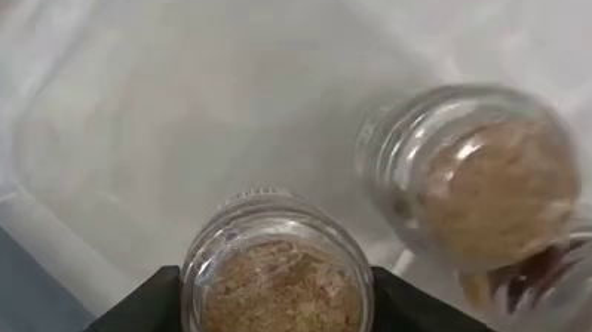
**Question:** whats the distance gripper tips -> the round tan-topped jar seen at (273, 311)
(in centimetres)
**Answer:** 2.1 cm

